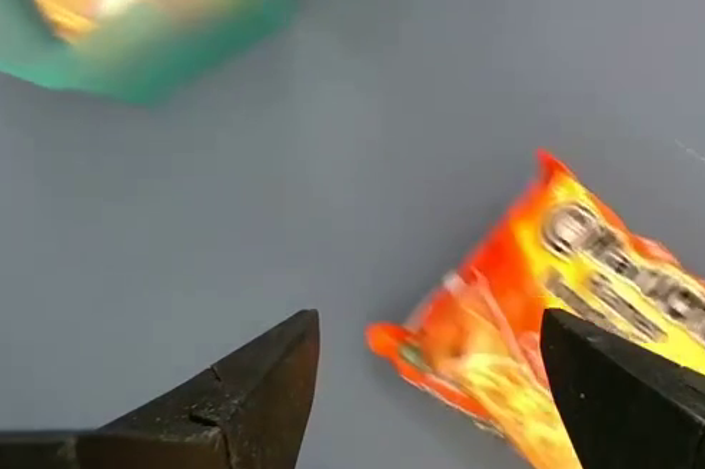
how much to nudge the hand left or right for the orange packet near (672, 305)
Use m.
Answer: 0.093 right
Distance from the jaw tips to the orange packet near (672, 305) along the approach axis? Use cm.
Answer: 6.0
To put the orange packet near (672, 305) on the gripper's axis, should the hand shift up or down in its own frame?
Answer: down
